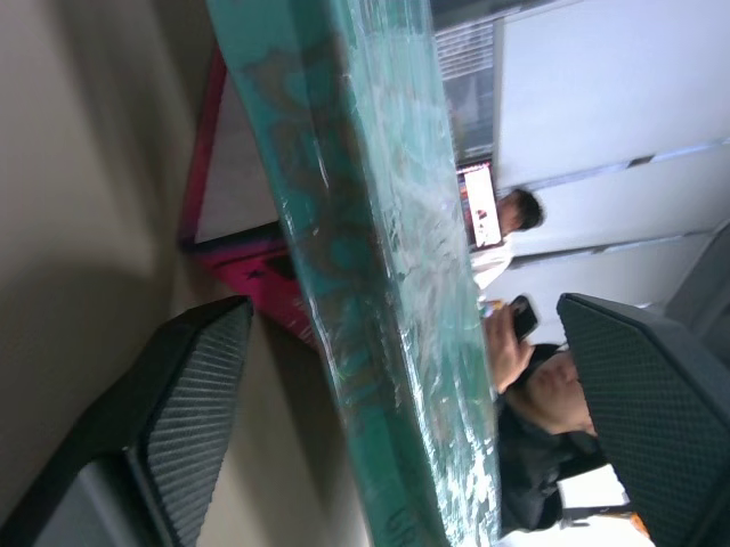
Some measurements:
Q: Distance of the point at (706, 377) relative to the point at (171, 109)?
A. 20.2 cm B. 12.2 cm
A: B.
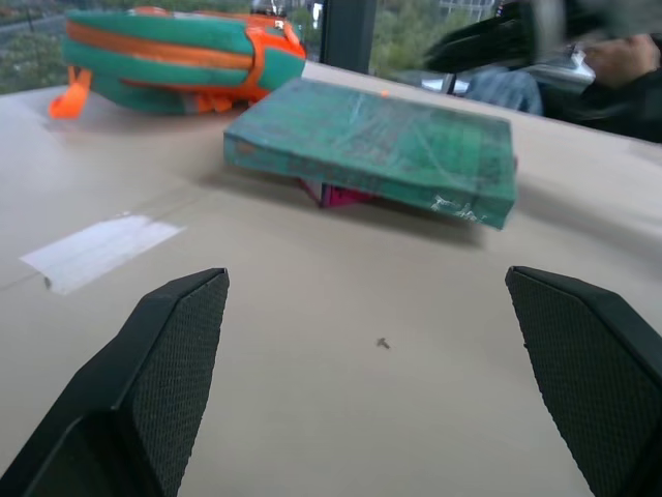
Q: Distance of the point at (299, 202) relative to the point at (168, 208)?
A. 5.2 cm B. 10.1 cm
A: B.
